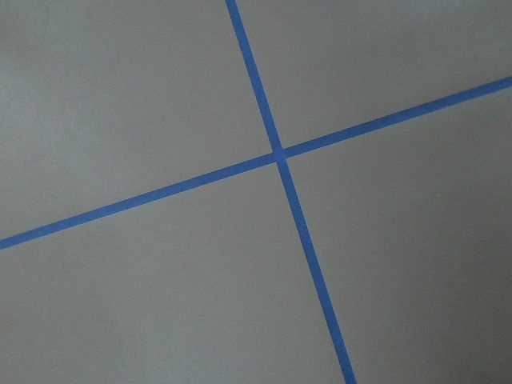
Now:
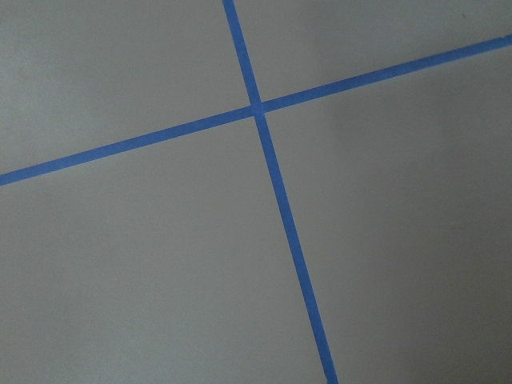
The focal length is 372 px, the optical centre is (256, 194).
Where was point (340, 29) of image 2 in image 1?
[357, 75]
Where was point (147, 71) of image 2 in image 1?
[177, 123]
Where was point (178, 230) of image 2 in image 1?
[207, 271]
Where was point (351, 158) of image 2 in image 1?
[372, 199]
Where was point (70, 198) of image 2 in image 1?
[109, 242]
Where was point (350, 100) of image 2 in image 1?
[370, 143]
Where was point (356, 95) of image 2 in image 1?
[375, 138]
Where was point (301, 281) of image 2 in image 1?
[326, 320]
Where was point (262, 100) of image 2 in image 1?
[284, 146]
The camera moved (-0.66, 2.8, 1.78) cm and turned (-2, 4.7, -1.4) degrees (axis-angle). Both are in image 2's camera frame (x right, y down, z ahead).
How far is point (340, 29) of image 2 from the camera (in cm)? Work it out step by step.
Same point in image 1: (357, 75)
Lens distortion: small
Without the rotation = (357, 75) rotated by (2, -4.7, 1.4) degrees = (329, 65)
Parallax in y = 65 - 29 = 36 px
Pixels from centre = 65 - 194 = -129 px
Depth = (focal length * move down - pixels from centre * move ahead) / parallax = (372 * 2.8 - (-129) * 1.78) / 36 = (1041.6 - (-229.62)) / 36 = 1271.22 / 36 = 35.3 cm
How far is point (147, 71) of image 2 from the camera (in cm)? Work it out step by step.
Same point in image 1: (177, 123)
Lens distortion: small
Without the rotation = (177, 123) rotated by (2, -4.7, 1.4) degrees = (146, 105)
Parallax in y = 105 - 71 = 34 px
Pixels from centre = 105 - 194 = -89 px
Depth = (focal length * move down - pixels from centre * move ahead) / parallax = (372 * 2.8 - (-89) * 1.78) / 34 = (1041.6 - (-158.42)) / 34 = 1200.02 / 34 = 35.3 cm
